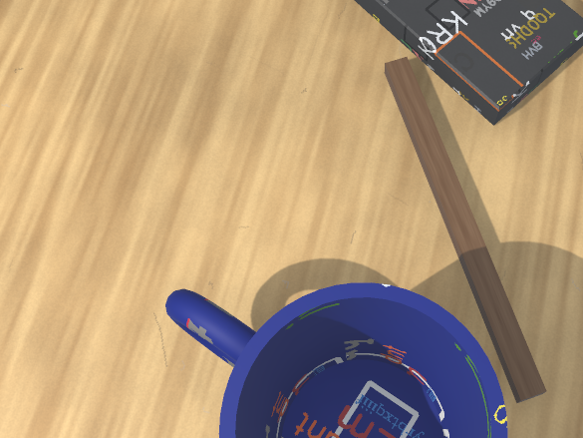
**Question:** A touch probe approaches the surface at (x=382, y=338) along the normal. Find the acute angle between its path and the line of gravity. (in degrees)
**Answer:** 84 deg.

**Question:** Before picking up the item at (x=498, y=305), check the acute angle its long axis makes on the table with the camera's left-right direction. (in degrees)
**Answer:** 73 deg.

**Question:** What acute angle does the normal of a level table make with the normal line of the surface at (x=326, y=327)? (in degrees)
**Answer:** 86 deg.

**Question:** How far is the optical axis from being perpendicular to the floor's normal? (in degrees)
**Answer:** 70 deg.

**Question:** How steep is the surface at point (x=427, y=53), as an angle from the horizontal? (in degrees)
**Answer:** 89 deg.

